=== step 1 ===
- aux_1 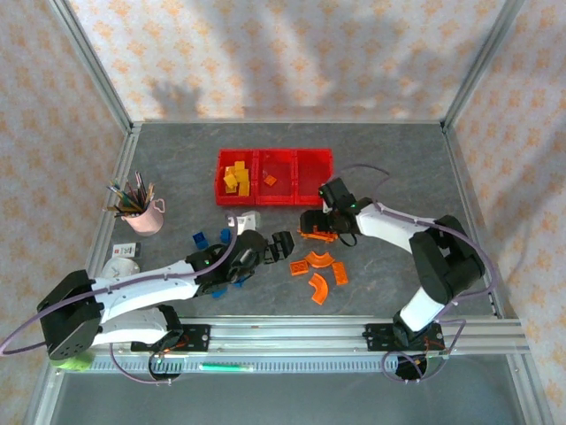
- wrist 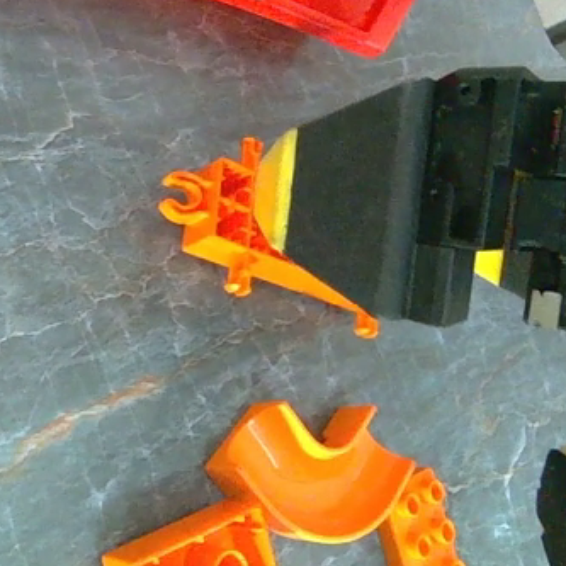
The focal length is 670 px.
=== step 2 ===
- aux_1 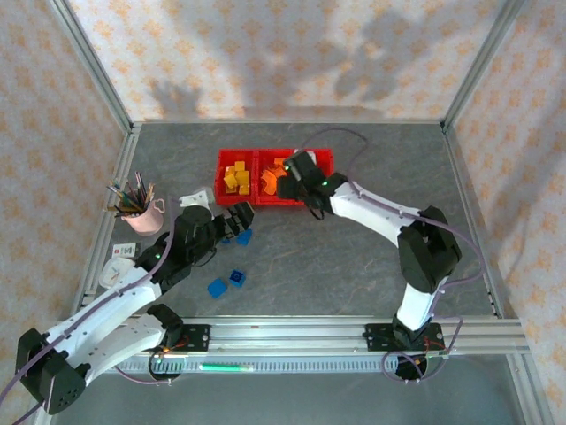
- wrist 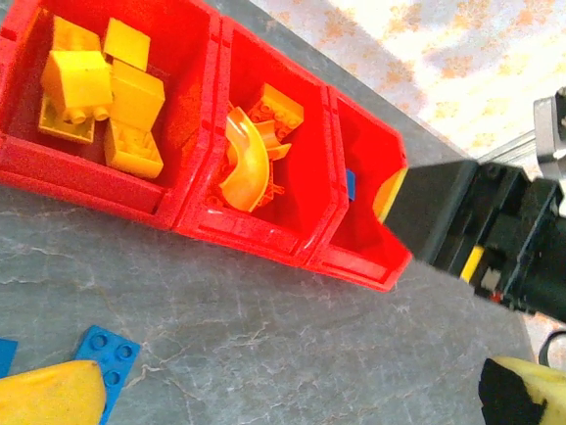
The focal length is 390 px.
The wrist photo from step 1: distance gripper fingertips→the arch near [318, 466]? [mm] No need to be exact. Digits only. 159
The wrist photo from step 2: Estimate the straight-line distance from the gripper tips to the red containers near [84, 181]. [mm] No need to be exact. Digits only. 198
